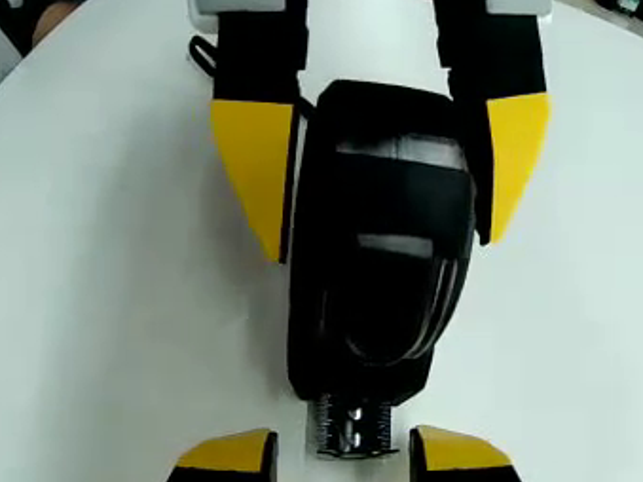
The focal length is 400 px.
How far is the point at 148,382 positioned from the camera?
13.4 cm

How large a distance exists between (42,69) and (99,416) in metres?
0.286

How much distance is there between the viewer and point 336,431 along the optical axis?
0.377ft

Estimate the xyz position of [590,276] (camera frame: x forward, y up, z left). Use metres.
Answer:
(0.171, -0.018, -0.137)

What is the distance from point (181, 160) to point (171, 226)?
0.042 metres

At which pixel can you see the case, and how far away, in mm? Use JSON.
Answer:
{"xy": [378, 257], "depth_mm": 85}

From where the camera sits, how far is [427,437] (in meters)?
0.095

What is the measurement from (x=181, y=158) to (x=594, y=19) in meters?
0.588

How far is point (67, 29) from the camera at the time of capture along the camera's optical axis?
11.58 inches

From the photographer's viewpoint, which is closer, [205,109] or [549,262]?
[549,262]

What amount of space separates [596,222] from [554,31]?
0.298m

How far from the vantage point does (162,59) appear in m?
0.254

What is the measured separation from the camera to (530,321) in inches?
6.16

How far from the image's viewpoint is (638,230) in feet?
0.631

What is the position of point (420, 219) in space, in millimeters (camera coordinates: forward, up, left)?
(85, 5, -21)

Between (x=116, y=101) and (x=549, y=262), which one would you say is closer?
(x=549, y=262)

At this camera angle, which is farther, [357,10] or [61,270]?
[357,10]

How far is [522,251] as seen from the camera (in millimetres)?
177
